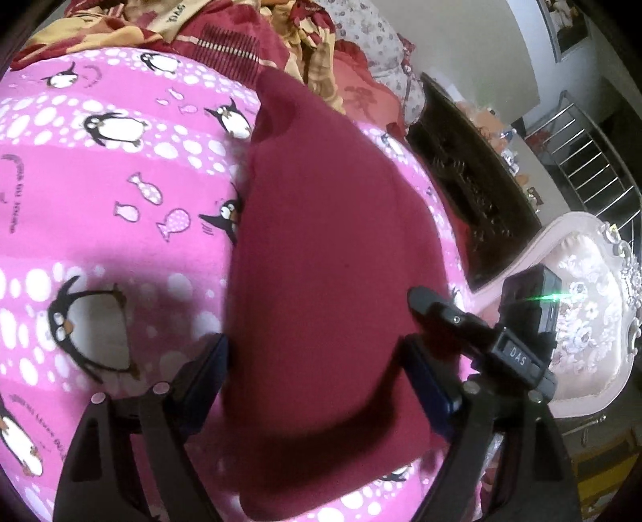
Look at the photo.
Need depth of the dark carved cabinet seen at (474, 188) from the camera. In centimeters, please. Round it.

81 centimeters

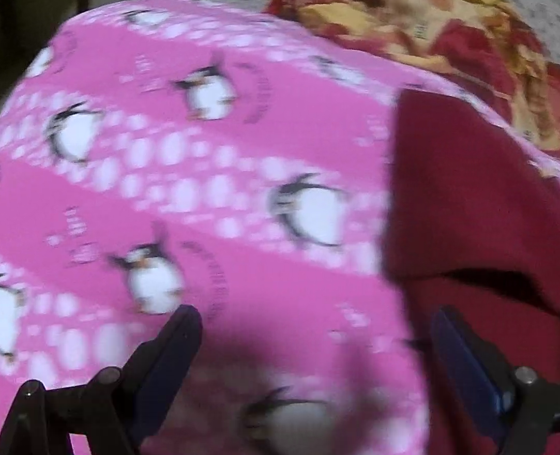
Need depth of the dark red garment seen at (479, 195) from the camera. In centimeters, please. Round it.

18 centimeters

